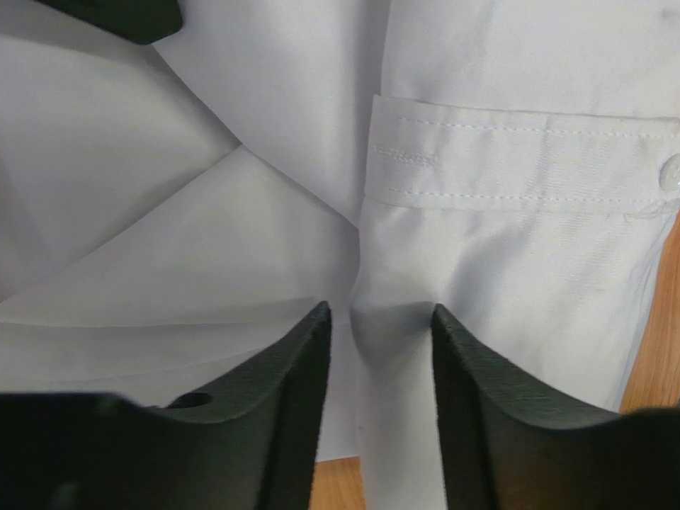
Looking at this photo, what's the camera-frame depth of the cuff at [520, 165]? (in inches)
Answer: about 4.9 inches
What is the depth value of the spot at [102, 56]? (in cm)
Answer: about 13.6 centimetres
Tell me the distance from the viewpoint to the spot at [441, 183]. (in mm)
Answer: about 123 millimetres
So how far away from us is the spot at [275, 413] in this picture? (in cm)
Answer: about 7.3 centimetres
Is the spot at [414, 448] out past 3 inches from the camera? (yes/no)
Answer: yes
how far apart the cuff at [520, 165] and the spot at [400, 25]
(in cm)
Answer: about 4.9 centimetres
